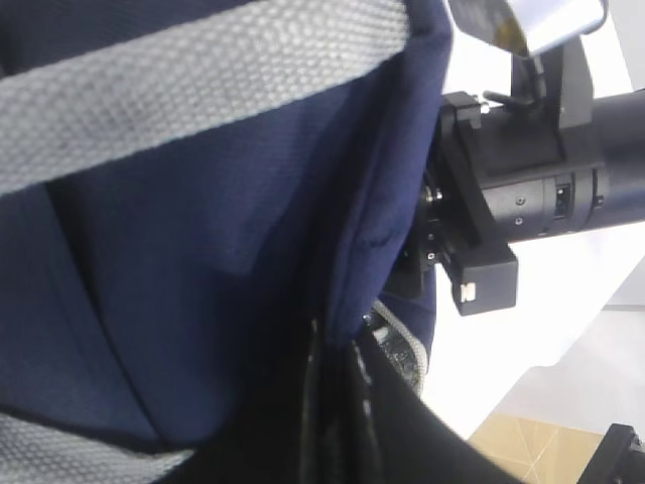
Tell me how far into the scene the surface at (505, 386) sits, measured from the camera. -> Approx. 445 millimetres
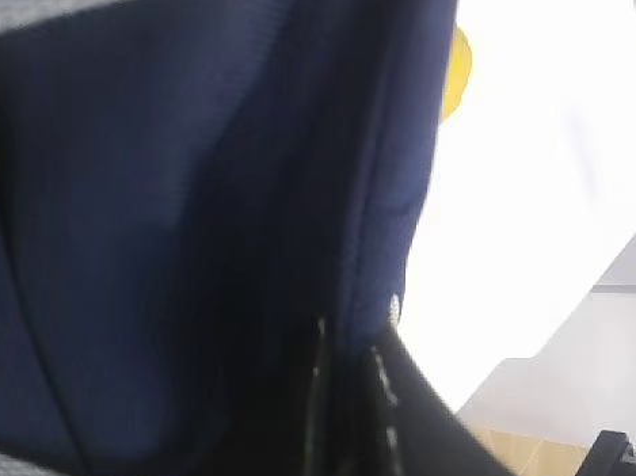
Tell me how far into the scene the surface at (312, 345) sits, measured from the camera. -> Approx. 105 millimetres
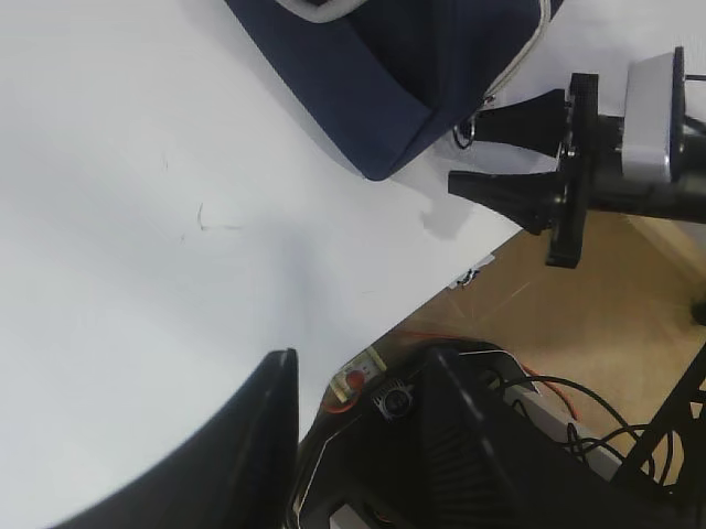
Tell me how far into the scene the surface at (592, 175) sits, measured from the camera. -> Approx. 302 millimetres
